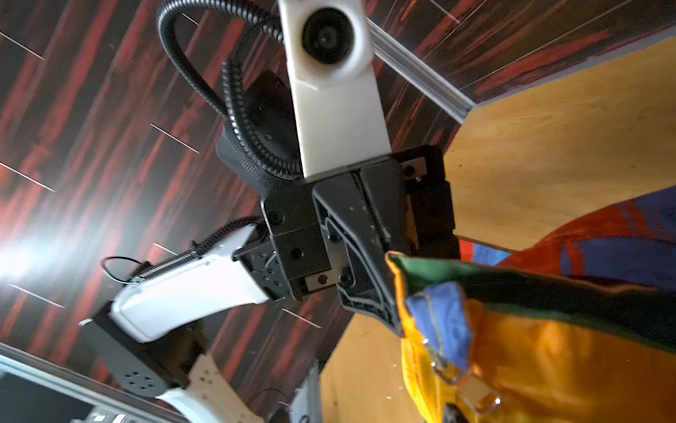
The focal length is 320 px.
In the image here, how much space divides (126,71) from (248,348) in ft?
2.13

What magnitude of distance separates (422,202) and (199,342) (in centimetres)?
37.9

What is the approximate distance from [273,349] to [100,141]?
0.60 metres

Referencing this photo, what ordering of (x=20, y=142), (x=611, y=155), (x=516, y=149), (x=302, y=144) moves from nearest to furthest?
(x=302, y=144), (x=611, y=155), (x=516, y=149), (x=20, y=142)

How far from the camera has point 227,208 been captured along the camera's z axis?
78.6 centimetres

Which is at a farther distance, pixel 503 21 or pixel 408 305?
pixel 503 21

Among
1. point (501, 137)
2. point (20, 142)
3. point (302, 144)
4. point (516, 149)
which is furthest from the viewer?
point (20, 142)

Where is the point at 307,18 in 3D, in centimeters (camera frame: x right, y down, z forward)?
(-1.2, -7.1, 13.5)

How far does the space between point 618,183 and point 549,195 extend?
0.260ft

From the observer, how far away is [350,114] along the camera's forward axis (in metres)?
0.16

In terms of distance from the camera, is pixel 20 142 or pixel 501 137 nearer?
pixel 501 137

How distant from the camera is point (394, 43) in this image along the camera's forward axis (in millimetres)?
759

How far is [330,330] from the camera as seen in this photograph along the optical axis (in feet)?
2.81

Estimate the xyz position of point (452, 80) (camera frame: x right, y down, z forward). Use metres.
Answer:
(0.264, -0.275, 0.753)

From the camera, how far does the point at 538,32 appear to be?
0.47 metres

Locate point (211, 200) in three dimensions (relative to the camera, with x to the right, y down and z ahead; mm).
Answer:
(-293, -20, 775)

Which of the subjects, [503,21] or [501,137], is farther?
[501,137]

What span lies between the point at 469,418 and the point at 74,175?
34.90 inches

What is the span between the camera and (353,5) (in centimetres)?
13.5

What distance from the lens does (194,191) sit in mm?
767

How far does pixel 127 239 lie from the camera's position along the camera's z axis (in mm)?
757

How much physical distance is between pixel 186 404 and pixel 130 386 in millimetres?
74

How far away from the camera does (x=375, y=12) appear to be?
0.70m
